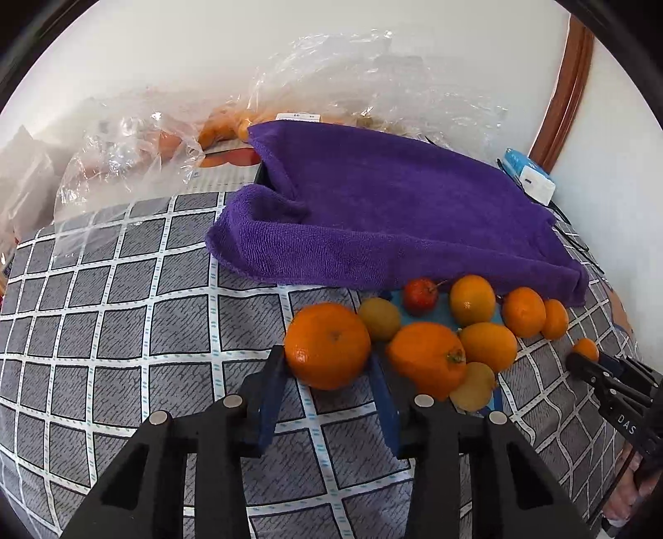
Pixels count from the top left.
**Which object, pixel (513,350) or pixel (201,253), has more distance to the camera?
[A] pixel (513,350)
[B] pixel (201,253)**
B

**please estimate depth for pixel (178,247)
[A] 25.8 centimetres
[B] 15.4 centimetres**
B

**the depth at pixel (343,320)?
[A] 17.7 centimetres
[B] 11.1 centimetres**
B

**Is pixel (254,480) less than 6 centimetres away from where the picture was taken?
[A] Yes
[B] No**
B

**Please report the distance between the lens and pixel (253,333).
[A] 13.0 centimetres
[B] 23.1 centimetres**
A

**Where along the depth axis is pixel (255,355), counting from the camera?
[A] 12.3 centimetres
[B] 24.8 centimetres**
A

